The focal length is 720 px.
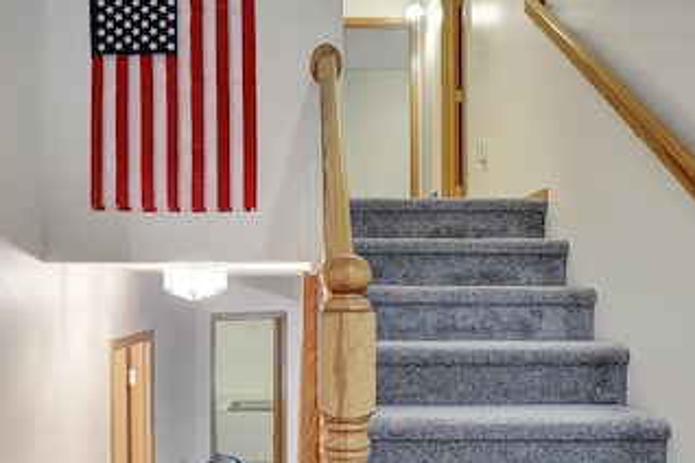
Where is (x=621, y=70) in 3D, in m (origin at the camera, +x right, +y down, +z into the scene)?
(0.89, -0.52, 2.47)

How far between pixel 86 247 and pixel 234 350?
5.74m

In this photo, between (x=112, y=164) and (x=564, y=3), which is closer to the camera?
(x=112, y=164)

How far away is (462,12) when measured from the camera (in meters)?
5.43

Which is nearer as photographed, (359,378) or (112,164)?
(359,378)

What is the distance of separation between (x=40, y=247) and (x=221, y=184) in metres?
0.67

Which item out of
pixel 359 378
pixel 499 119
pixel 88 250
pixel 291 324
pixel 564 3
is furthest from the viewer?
pixel 291 324

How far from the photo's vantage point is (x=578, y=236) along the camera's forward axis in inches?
111

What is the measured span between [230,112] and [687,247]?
1523mm

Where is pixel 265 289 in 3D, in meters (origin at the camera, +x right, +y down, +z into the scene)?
(-0.71, 0.51, 6.11)

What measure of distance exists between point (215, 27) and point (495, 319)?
1434 millimetres

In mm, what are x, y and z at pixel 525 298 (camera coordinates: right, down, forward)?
(623, 242, 2583)

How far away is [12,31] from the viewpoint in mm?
2236

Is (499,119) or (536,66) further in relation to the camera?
(499,119)

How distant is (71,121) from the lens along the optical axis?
2.54 m

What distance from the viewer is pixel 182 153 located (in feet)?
8.44

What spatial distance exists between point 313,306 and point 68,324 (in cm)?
154

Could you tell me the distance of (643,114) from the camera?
2.10 m

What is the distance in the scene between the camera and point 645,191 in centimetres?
226

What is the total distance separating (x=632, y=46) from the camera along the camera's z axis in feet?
7.90

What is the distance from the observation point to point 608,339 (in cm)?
248

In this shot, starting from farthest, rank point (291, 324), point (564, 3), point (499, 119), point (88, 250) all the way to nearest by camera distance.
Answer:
point (291, 324), point (499, 119), point (564, 3), point (88, 250)

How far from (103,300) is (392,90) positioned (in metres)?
5.30
